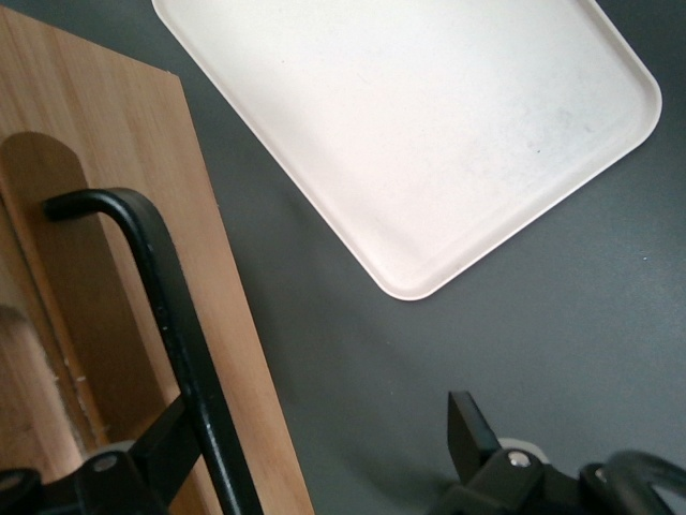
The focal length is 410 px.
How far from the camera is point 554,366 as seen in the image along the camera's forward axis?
383 millimetres

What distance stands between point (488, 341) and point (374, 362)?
11.3 cm

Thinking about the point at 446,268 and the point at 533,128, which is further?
the point at 446,268

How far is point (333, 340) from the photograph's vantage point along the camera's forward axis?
1.386ft

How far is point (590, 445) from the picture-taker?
394mm

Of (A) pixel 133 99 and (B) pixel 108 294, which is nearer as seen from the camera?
(B) pixel 108 294

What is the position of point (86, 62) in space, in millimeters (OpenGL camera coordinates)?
(-111, 82, -173)

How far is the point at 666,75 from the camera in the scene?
0.314 m

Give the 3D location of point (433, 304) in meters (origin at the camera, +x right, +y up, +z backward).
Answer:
(0.081, -0.044, -0.393)

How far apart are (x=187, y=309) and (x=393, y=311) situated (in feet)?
0.960

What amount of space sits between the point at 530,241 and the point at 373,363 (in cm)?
19.0

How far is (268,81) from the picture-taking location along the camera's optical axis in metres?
0.375

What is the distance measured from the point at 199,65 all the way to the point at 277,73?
0.077 meters

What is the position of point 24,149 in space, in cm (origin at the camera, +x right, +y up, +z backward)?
(-10.8, 3.6, -13.6)

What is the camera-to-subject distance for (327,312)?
0.417 m

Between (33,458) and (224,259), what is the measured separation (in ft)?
0.422

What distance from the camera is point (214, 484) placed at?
0.123 metres

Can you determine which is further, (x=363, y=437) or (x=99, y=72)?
(x=363, y=437)

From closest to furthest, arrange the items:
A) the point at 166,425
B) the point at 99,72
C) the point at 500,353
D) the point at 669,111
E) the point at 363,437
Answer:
1. the point at 166,425
2. the point at 99,72
3. the point at 669,111
4. the point at 500,353
5. the point at 363,437

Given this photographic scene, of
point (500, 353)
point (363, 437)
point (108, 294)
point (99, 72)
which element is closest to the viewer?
point (108, 294)

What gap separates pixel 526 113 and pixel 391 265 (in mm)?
174

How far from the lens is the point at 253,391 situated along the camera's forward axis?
0.739 feet

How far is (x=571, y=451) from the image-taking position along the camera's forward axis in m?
0.399
